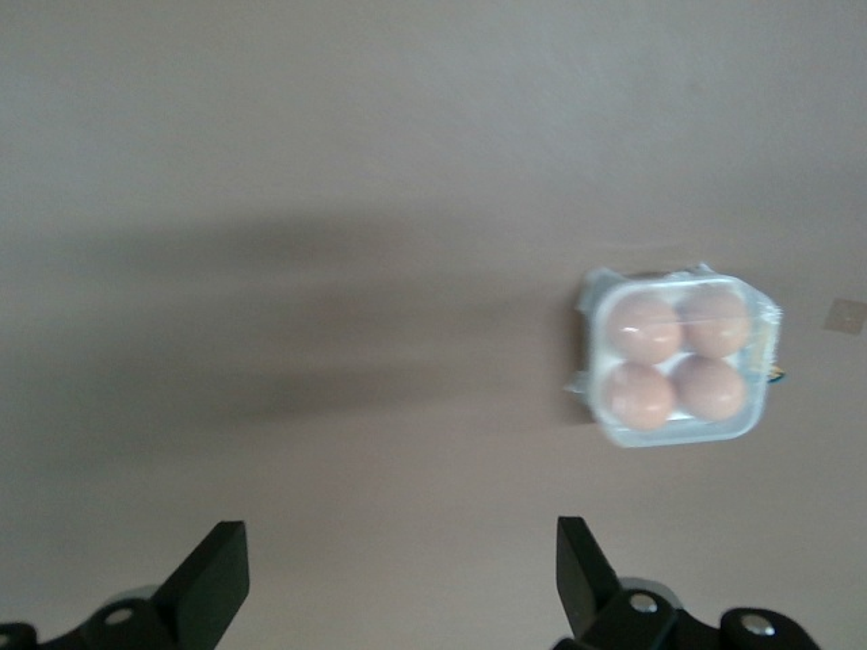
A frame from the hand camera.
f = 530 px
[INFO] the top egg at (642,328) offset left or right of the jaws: 12.8 centimeters to the right
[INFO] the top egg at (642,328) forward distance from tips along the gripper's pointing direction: 14.1 centimeters
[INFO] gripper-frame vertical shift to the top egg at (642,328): 5.2 centimeters up
